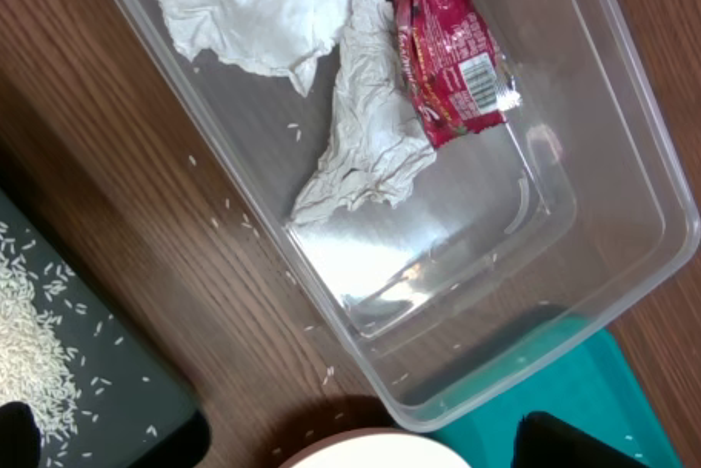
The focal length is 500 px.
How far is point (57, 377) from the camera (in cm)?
32.1
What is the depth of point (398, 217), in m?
0.333
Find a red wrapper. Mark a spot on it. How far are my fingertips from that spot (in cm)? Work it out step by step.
Where the fingertips would meet: at (273, 431), depth ≈ 9.5 cm
Red wrapper: at (449, 50), depth ≈ 28.2 cm
Ahead = object depth - fingertip depth = 28.2 - 9.5 = 18.7 cm
Right of the fingertips ≈ 9.8 cm
Down from the fingertips ≈ -14.9 cm
Straight-line distance = √(ahead² + right² + down²) = √(18.7² + 9.8² + (-14.9)²) = 25.8 cm
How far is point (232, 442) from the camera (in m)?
0.351
